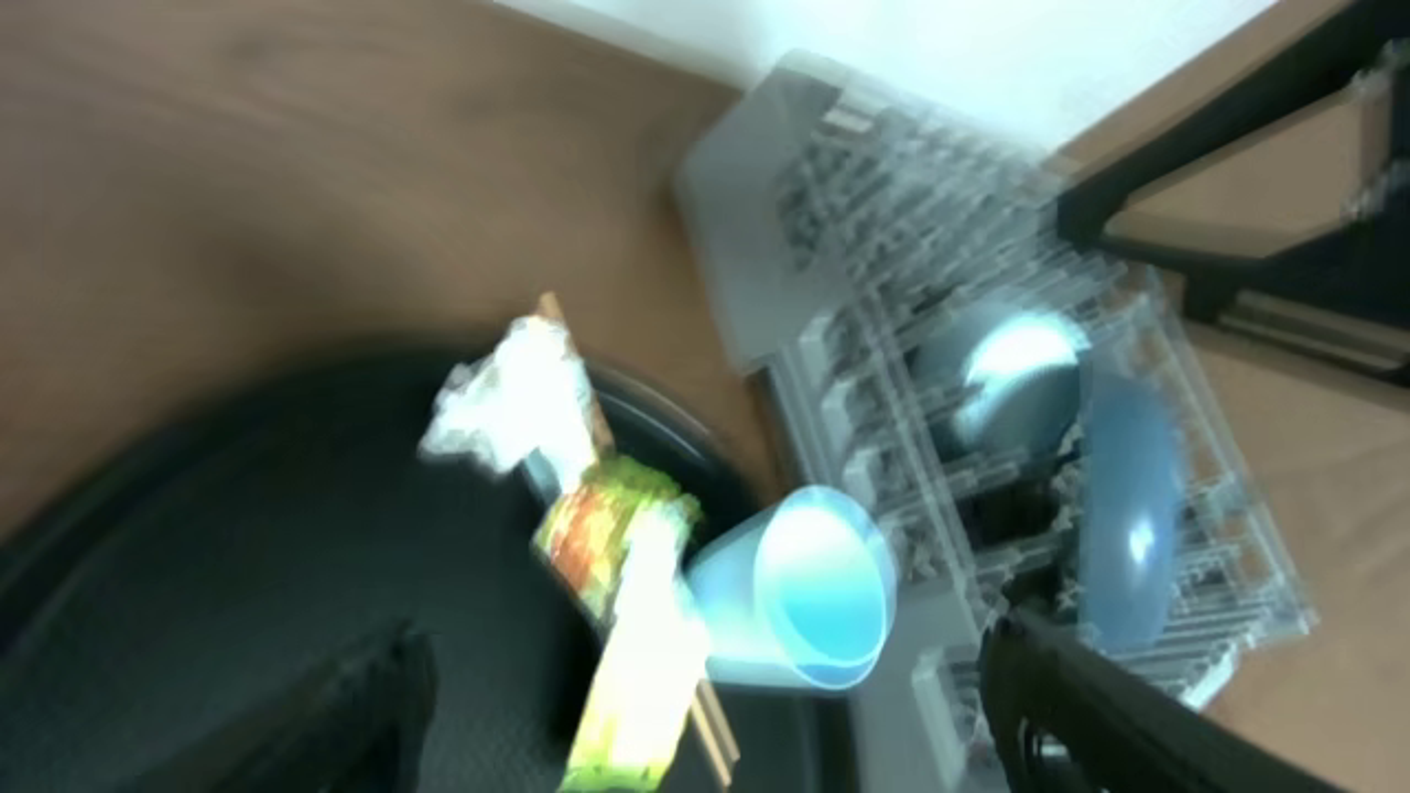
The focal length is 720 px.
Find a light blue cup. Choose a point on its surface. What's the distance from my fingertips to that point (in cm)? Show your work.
Where the fingertips would meet: pixel (703, 650), depth ~ 9.5 cm
Light blue cup: pixel (789, 580), depth ~ 35.4 cm
Ahead = object depth - fingertip depth = 35.4 - 9.5 = 25.9 cm
Right of the fingertips ~ 4.0 cm
Down from the fingertips ~ 5.7 cm
Straight-line distance = sqrt(ahead**2 + right**2 + down**2) = sqrt(25.9**2 + 4.0**2 + 5.7**2) = 26.8 cm
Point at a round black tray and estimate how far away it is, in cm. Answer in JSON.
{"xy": [267, 531], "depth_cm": 26.1}
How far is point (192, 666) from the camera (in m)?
0.233
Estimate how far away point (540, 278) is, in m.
0.388
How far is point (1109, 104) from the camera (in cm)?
75.9
